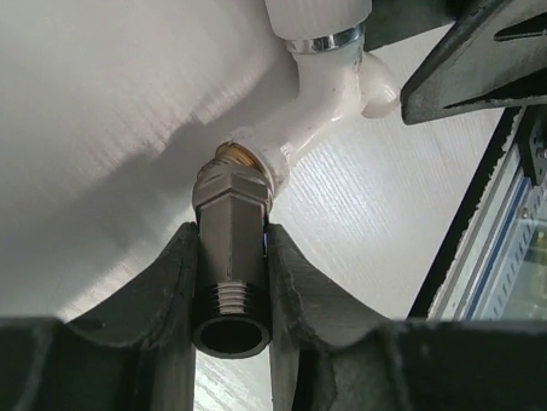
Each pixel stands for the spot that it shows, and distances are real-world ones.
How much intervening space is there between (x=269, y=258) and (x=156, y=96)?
0.218 ft

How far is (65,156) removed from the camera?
0.426 ft

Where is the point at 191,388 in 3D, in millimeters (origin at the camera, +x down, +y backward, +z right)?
(45, -117, -20)

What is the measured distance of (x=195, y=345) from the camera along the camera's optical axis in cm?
11.8

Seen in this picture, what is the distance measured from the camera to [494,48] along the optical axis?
14.7 centimetres

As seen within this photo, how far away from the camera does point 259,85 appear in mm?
180

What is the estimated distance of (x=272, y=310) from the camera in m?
0.119

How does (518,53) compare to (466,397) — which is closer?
(466,397)

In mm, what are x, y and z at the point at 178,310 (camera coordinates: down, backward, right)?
(19, -86, -17)

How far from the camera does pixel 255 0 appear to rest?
172 millimetres

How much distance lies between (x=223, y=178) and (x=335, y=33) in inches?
2.55

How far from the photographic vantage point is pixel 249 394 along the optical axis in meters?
0.205

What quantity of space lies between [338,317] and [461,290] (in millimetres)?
314

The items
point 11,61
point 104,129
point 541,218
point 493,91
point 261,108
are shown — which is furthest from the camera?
point 541,218

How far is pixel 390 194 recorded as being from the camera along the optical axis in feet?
0.871

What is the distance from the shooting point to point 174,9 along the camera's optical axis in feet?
0.485

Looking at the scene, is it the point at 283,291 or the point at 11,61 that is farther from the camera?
the point at 11,61

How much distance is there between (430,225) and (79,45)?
0.246 meters

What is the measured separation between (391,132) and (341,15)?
111 millimetres

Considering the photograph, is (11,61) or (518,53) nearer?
(11,61)

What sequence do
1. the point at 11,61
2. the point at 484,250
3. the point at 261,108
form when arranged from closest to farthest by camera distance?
1. the point at 11,61
2. the point at 261,108
3. the point at 484,250

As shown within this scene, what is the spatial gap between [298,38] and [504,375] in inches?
5.73

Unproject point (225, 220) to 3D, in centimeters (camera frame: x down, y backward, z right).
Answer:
(0.4, -13.1, -1.4)
